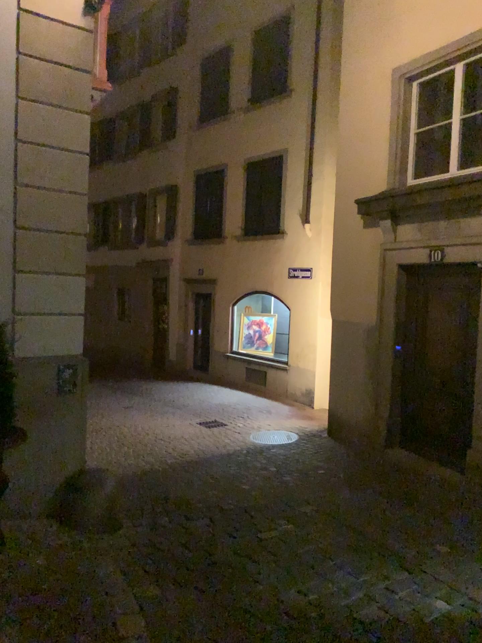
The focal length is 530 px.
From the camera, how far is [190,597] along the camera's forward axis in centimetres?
318

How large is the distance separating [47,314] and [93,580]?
6.22ft

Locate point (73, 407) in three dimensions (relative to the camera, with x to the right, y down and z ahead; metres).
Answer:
(-1.34, 0.74, 4.27)

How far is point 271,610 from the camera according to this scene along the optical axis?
10.1 feet

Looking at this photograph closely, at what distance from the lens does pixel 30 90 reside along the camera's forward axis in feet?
12.8

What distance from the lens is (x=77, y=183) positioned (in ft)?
13.6

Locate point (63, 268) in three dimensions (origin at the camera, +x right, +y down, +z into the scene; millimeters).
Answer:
(-1379, -355, 4156)

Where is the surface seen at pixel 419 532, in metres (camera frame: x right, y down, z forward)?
(1.40, 1.70, 4.17)

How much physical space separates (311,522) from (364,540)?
1.59 ft

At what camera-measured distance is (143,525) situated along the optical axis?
428 cm

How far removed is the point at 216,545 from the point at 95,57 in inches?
151

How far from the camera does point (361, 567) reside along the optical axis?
362cm

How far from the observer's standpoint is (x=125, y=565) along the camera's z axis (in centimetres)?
356

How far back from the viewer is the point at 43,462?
13.2ft

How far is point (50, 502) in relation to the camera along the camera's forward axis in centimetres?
411

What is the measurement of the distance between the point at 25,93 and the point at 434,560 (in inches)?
175
